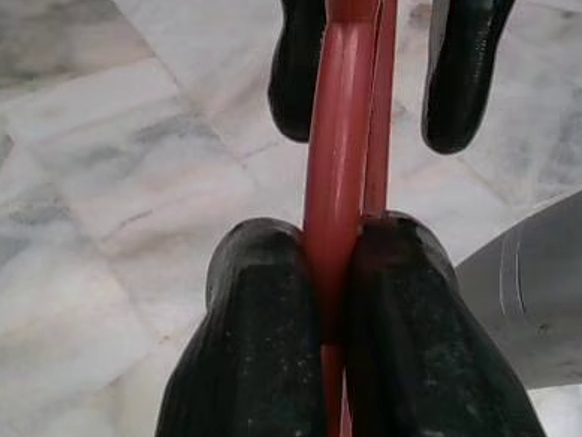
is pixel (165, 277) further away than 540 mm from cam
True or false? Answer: true
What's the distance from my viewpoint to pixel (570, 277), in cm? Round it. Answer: 29 cm
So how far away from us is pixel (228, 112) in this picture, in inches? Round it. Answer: 43 in
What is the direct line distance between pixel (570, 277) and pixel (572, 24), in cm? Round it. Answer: 116 cm
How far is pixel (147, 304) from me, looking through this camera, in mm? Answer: 902 mm
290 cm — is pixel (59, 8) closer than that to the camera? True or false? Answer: true
